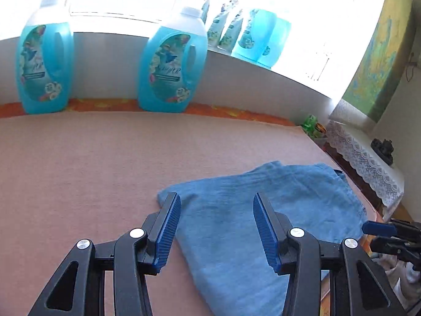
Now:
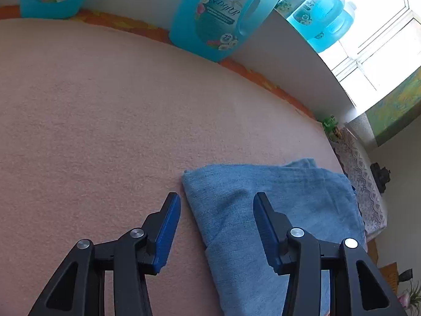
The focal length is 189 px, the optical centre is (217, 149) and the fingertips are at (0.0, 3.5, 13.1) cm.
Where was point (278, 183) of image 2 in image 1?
[235, 187]
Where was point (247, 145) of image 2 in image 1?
[209, 167]
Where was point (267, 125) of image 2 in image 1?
[230, 147]
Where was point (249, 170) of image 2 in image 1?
[205, 182]
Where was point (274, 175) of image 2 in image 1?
[229, 181]
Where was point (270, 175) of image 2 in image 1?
[224, 182]
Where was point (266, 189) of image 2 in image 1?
[220, 192]
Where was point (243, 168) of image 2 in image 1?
[200, 181]
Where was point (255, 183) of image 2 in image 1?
[207, 190]
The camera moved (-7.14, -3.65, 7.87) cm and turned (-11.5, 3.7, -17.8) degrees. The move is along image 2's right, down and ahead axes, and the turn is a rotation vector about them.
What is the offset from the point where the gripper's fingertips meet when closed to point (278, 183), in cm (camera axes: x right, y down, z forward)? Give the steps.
In image 1: (235, 187)
Lens distortion: small
Without the rotation = (235, 187) rotated by (11.5, -3.7, 17.8) degrees = (216, 151)
Parallax in x = 216 - 278 = -62 px
Pixels from centre = 216 - 217 = -1 px
Depth = (focal length × move right - pixels from centre × move ahead) / parallax = (189 × (-7.14) - (-1) × 7.87) / (-62) = (-1349.46 - (-7.87)) / (-62) = -1341.59 / (-62) = 21.6 cm
Right of the camera ≈ 7.3 cm
Down from the camera ≈ 4.1 cm
Offset = (right, down, depth) - fingertips = (7.3, 4.1, 21.6) - (0.0, 3.5, 13.1) = (7.3, 0.6, 8.5) cm
Between the fingers? no
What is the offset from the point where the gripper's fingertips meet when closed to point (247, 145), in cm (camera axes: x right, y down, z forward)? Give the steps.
In image 1: (209, 167)
Lens distortion: small
Without the rotation = (209, 167) rotated by (11.5, -3.7, 17.8) degrees = (198, 124)
Parallax in x = 198 - 247 = -49 px
Pixels from centre = 198 - 217 = -19 px
Depth = (focal length × move right - pixels from centre × move ahead) / parallax = (189 × (-7.14) - (-19) × 7.87) / (-49) = (-1349.46 - (-149.53)) / (-49) = -1199.93 / (-49) = 24.5 cm
Right of the camera = (x - centre x) × depth / focal length = (247 - 217) × 24.5 / 189 = 3.9 cm
Down from the camera = (y - centre y) × depth / focal length = (145 - 149) × 24.5 / 189 = -0.5 cm
Offset = (right, down, depth) - fingertips = (3.9, -0.5, 24.5) - (0.0, 3.5, 13.1) = (3.9, -4.0, 11.4) cm
Between the fingers? no
